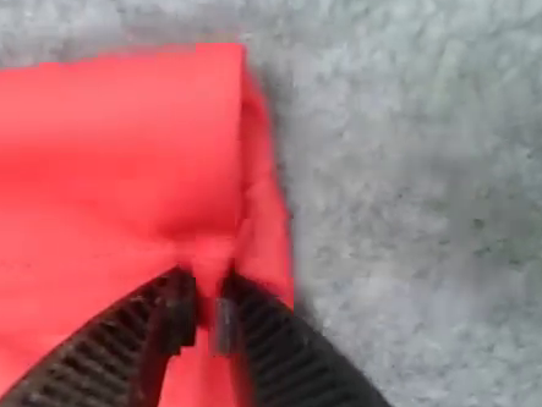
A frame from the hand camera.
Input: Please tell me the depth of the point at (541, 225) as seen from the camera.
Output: Approximately 11.7 centimeters
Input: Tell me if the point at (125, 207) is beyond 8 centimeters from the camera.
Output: Yes
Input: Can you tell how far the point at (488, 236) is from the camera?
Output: Approximately 11.8 centimeters
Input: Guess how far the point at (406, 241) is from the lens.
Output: Approximately 11.9 centimeters
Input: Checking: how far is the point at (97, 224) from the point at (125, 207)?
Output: Approximately 0.8 centimeters
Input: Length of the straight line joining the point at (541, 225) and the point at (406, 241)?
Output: Approximately 2.6 centimeters
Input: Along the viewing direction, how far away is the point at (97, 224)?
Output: Approximately 11.4 centimeters
